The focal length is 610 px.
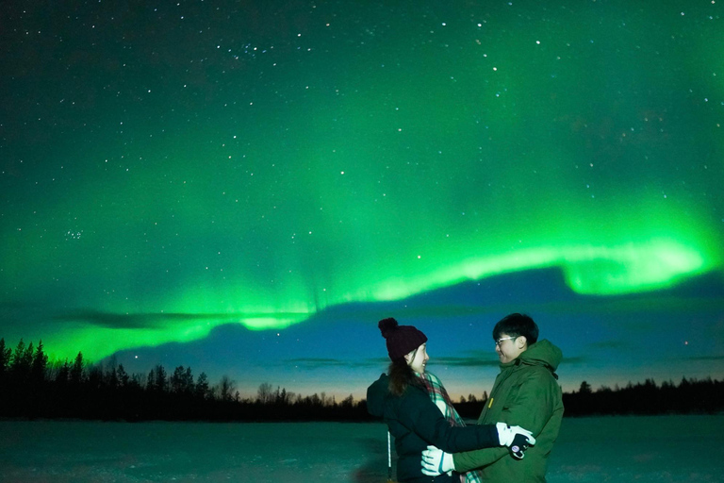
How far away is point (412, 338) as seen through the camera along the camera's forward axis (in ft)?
7.25

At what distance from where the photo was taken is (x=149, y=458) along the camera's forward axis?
11.9 metres

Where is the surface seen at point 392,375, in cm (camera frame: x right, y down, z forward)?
(11, 48, 216)

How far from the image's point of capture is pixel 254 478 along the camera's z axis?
28.6 ft

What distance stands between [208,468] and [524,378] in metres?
8.91

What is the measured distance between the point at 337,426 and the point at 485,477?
35.8 metres

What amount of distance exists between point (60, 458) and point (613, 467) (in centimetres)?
976

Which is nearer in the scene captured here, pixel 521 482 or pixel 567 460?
pixel 521 482

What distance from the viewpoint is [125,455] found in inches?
492

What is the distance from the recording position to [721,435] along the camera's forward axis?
60.1 ft

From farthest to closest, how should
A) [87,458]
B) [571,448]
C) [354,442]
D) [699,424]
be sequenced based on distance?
[699,424]
[354,442]
[571,448]
[87,458]

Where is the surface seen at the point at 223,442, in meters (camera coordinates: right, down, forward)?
(-3.98, 5.80, 17.48)

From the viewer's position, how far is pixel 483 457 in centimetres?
228

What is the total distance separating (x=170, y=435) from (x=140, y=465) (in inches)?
500

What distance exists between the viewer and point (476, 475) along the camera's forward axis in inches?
95.0

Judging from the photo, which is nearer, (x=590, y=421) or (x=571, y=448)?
(x=571, y=448)

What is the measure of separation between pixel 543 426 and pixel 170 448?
1403 cm

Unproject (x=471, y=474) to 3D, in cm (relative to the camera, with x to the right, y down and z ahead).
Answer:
(44, 93, 241)

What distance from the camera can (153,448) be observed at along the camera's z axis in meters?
14.6

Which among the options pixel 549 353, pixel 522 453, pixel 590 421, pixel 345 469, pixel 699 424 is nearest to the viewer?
pixel 522 453

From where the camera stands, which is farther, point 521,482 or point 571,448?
point 571,448

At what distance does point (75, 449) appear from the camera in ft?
44.9

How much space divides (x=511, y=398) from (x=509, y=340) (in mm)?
296
